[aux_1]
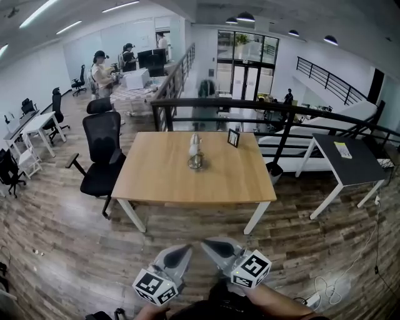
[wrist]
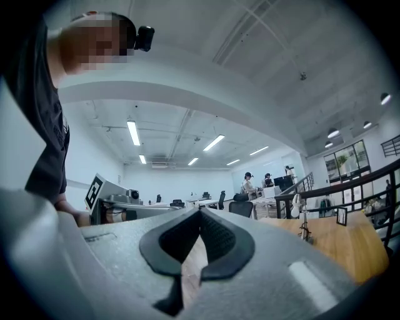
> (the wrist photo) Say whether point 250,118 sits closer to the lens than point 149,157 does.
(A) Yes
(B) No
(A)
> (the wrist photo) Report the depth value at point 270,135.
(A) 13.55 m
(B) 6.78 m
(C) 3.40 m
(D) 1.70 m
(D)
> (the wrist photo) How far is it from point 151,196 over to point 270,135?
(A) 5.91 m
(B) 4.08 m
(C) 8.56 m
(A)
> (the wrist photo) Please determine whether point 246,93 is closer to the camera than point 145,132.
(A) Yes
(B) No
(A)
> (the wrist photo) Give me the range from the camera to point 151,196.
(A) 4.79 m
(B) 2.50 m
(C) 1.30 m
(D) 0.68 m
(A)
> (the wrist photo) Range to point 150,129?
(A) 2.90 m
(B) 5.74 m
(A)
